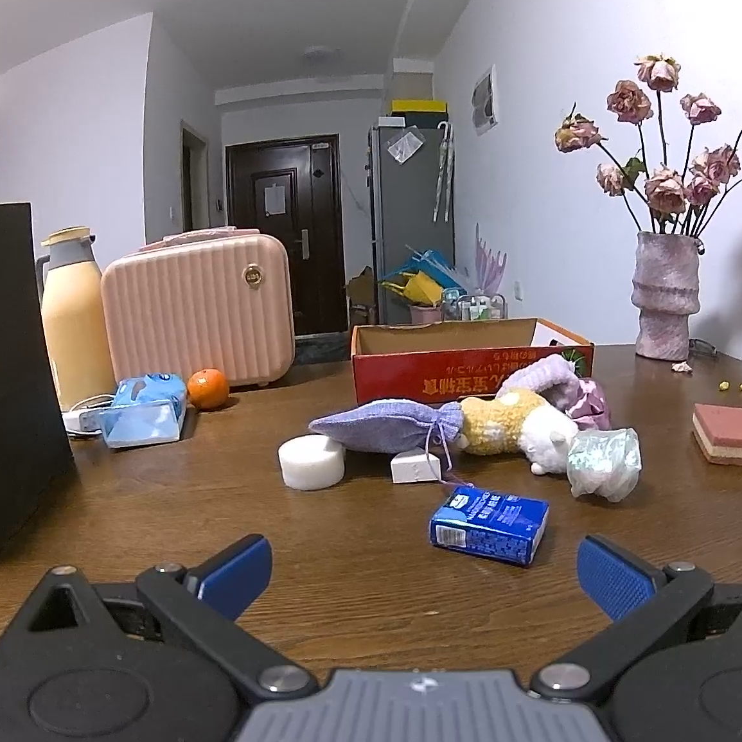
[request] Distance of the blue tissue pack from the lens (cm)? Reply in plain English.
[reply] The scene depth at the blue tissue pack is 31.4 cm.
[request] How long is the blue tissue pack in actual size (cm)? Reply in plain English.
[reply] Tip to tip, the blue tissue pack measures about 7.7 cm.
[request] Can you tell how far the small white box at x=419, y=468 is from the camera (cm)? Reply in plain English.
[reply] The small white box at x=419, y=468 lies at roughly 42.2 cm from the camera.
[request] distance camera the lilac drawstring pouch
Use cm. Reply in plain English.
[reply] The z-distance from the camera to the lilac drawstring pouch is 41.8 cm.
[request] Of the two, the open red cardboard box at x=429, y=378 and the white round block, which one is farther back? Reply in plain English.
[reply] When the open red cardboard box at x=429, y=378 and the white round block are compared by camera distance, the farther is the open red cardboard box.
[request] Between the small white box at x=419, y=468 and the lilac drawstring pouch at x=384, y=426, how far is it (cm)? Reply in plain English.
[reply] Straight-line distance, the lilac drawstring pouch to the small white box at x=419, y=468: 4.8 cm.
